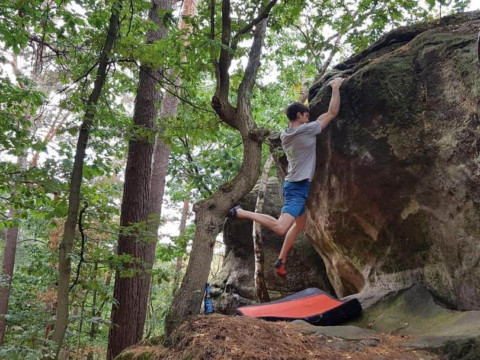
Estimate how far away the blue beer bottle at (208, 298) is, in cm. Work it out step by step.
Edges: (208, 283), (208, 313)
Real size: about 35.8 cm
Size in the image = 313 - 283 = 30 px
Focal length: about 350 px
Distance = focal length * real size / size in the image = 350 * 35.8 / 30 = 417.7 cm
